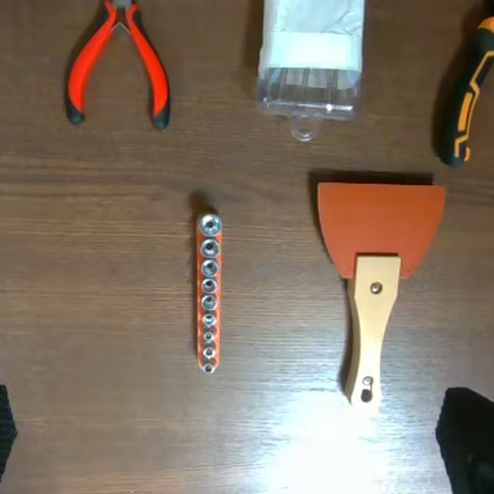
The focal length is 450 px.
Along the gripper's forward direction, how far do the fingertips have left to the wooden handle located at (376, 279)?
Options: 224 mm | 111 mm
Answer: 224 mm
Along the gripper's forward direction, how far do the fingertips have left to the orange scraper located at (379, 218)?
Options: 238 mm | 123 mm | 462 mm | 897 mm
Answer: 238 mm
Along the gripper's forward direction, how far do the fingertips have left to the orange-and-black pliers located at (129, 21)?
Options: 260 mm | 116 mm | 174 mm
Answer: 260 mm
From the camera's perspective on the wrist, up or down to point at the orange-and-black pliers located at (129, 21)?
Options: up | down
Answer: up
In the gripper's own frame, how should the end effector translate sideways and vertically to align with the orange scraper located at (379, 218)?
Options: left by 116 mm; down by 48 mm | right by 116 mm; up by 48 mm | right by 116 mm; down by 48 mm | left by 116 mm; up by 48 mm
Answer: right by 116 mm; down by 48 mm
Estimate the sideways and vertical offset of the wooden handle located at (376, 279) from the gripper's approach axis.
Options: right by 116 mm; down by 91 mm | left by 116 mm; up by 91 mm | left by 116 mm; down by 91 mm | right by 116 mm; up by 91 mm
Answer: right by 116 mm; down by 91 mm
